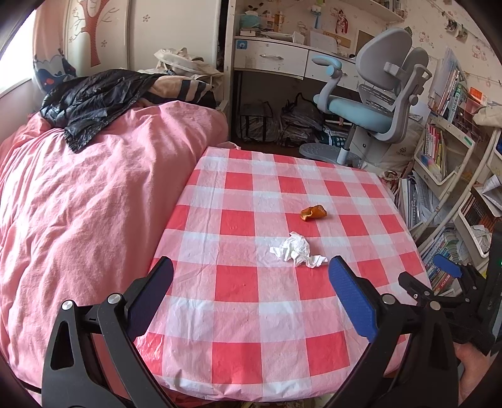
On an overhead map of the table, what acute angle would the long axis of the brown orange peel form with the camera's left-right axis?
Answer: 10°
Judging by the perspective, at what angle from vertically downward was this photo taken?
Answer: 46°
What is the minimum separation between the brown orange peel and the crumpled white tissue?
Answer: 5 cm
